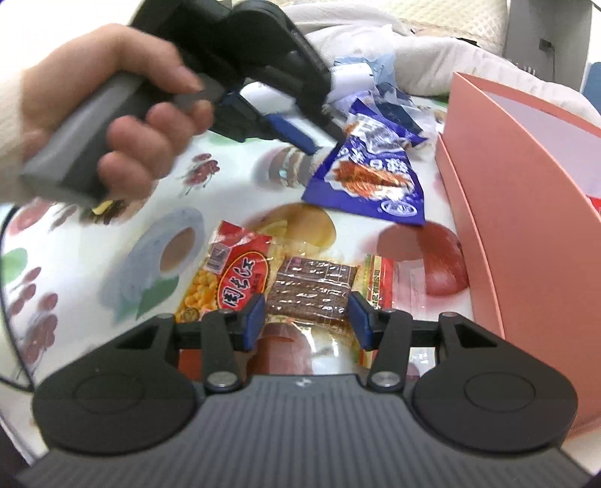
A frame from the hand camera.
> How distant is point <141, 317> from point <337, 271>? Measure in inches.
5.5 inches
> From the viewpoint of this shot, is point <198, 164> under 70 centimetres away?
yep
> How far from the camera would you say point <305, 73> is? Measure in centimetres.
16.6 centimetres
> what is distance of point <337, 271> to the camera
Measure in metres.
0.168 metres
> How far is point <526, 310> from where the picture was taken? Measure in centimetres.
10.4 centimetres
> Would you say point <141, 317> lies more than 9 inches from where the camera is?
nope
